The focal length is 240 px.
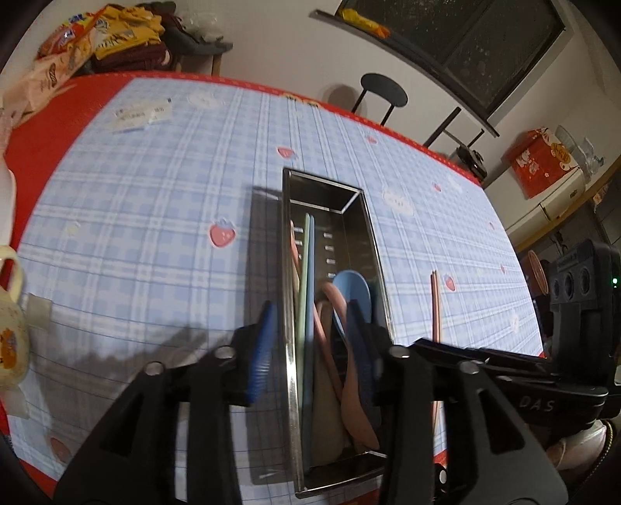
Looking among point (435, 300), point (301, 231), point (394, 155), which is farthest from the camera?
point (394, 155)

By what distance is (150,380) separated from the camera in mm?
57

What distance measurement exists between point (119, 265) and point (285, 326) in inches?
5.91

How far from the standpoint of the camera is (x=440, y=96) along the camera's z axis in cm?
107.2

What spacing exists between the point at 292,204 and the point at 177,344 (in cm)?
18.5

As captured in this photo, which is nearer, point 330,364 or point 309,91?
point 330,364

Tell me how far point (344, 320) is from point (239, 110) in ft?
1.113

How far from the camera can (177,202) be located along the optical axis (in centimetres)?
20.8

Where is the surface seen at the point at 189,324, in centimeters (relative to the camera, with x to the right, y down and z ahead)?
(-9.5, 5.9, 16.3)

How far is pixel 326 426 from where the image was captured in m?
0.147

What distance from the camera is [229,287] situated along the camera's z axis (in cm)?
19.2

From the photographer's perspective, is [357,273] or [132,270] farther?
[357,273]

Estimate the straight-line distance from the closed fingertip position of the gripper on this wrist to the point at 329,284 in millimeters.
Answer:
74

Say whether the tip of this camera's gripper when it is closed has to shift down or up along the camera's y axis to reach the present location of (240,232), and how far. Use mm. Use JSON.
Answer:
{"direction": "up", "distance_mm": 51}

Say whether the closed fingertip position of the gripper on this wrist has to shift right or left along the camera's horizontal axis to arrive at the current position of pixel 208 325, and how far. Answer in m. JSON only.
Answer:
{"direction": "left", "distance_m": 0.080}

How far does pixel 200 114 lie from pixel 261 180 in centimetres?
16.0

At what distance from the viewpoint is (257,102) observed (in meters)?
0.354

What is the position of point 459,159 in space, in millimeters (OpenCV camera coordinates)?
(922, -557, 1197)

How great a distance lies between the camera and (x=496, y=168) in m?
1.616

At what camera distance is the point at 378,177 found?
0.374 metres

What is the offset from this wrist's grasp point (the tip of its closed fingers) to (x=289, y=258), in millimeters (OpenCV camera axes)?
(-16, -28, 51)

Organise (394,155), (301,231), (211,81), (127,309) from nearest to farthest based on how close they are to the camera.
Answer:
(127,309) < (301,231) < (211,81) < (394,155)

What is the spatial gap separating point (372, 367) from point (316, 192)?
0.704 feet

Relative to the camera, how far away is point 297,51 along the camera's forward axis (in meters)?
0.840

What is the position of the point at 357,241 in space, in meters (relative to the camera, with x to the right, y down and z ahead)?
(0.049, -0.008, 0.249)

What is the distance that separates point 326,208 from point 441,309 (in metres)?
0.207
